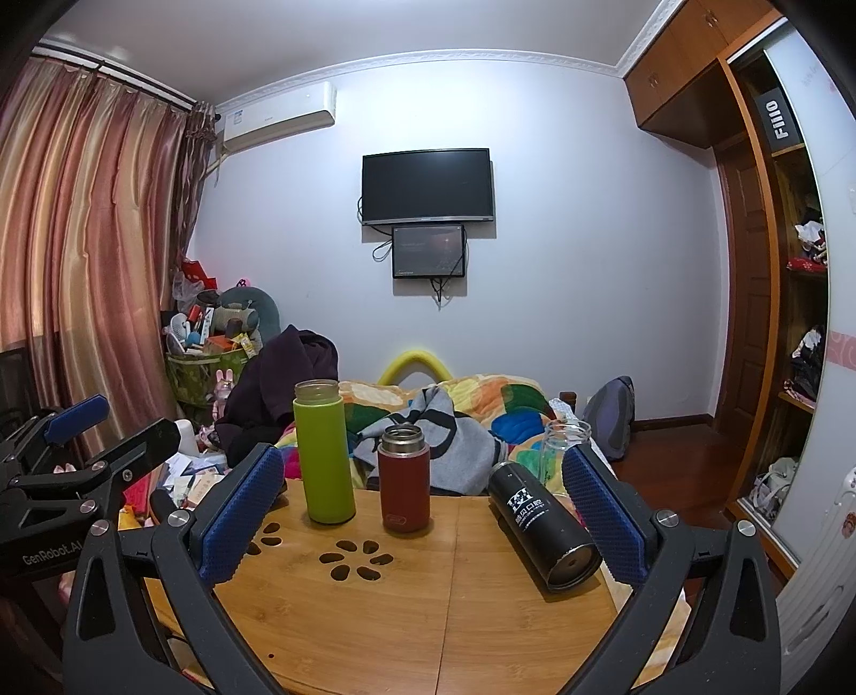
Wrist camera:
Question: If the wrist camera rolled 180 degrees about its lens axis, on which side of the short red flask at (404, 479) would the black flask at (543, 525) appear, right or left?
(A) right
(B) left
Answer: (B)

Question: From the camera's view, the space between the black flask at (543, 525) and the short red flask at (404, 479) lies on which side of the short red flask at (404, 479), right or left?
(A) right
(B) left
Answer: (A)

